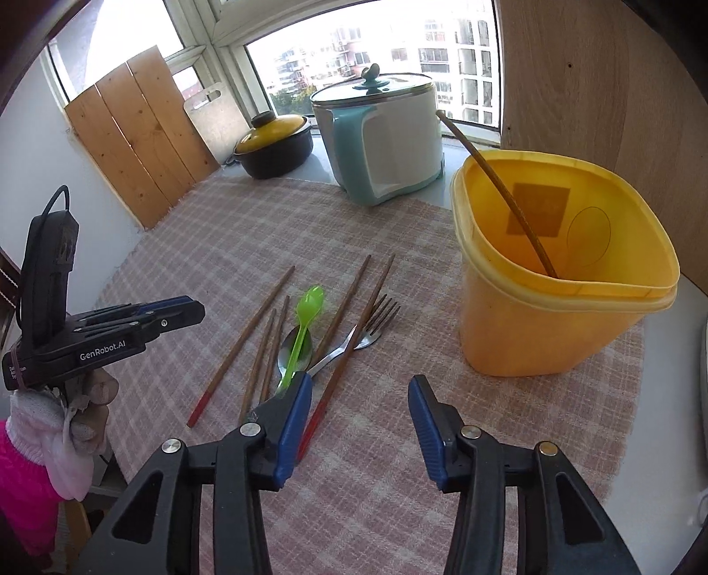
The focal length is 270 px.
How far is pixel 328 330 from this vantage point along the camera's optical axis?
258mm

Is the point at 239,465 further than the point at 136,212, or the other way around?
the point at 136,212

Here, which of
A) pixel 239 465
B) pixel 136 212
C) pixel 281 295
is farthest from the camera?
pixel 136 212

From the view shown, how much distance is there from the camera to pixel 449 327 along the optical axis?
0.237m

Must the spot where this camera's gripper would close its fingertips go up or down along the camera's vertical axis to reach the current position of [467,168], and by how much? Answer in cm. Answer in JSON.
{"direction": "up", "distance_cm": 11.8}

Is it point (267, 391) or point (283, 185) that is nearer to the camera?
point (267, 391)

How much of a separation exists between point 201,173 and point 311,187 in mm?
424

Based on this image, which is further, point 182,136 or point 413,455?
point 182,136

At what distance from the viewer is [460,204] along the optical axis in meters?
0.122

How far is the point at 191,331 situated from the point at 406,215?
31.4cm

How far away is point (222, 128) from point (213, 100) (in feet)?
0.308

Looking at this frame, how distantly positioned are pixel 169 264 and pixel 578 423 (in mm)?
611

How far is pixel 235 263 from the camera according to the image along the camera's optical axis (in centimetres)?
35.3

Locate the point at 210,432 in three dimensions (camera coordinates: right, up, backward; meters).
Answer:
(-0.149, -0.127, -0.228)

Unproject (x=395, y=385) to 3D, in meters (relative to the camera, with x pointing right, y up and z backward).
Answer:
(0.033, -0.065, -0.220)

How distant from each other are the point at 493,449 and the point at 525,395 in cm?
15.8

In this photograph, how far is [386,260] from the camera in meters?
0.293

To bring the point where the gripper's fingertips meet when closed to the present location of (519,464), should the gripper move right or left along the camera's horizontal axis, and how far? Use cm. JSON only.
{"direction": "right", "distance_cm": 5.0}

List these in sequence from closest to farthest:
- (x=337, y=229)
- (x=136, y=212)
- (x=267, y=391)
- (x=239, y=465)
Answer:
(x=239, y=465) < (x=267, y=391) < (x=337, y=229) < (x=136, y=212)

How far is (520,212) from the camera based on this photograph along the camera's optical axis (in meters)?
0.148

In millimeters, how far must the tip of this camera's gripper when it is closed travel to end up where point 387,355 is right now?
110

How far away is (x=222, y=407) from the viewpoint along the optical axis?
0.792 ft

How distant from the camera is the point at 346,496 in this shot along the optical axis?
0.177 metres

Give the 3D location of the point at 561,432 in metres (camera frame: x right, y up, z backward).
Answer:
(0.169, -0.103, -0.159)

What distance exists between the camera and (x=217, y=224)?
427 mm

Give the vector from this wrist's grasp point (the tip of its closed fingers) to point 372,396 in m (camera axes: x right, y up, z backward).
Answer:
(0.012, -0.038, -0.090)

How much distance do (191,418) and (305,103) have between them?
747 mm
